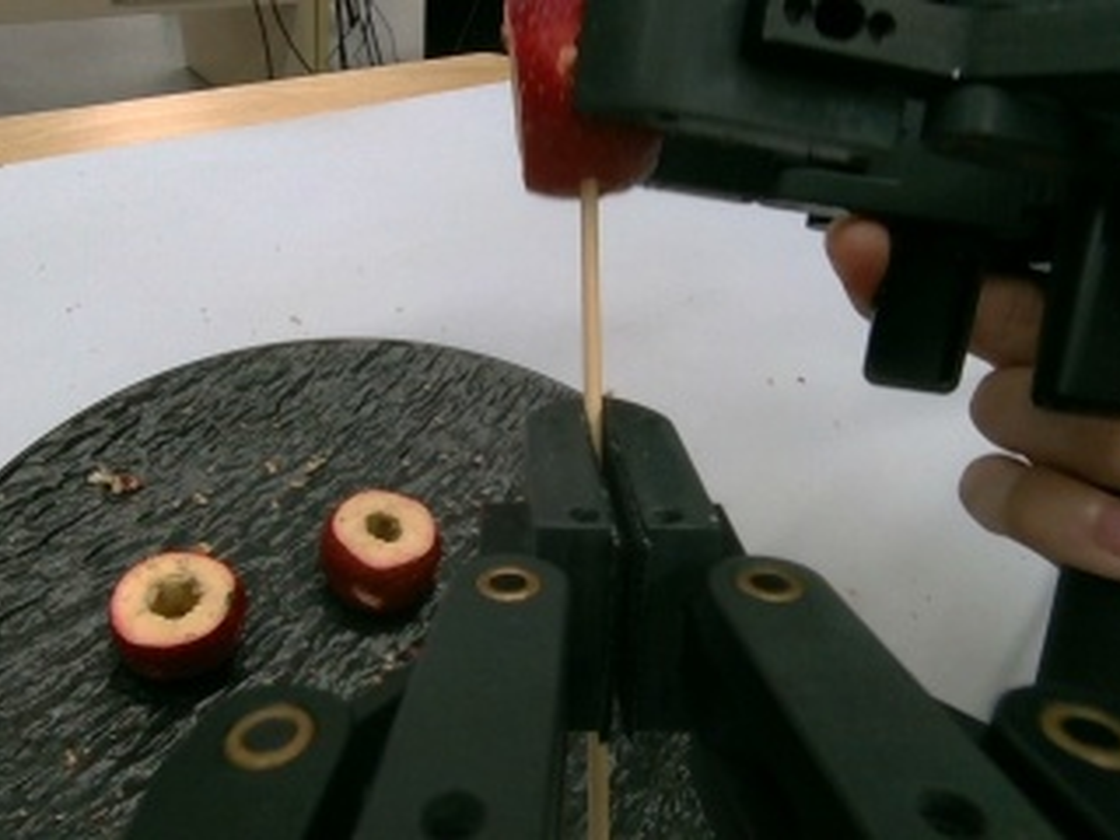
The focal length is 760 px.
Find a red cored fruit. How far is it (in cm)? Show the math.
Pixel: (180, 603)
Edge pixels: (110, 616), (243, 616)
Size in the image = 243 - 110 = 133 px
Physical size ~ 2.8 cm
Distance = focal length * physical size / size in the image = 760 * 2.8 / 133 = 16.0 cm
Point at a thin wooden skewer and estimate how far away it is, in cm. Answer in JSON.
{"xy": [589, 183], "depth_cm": 10.6}
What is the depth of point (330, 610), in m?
0.20
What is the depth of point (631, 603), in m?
0.08
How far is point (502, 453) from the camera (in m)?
0.24
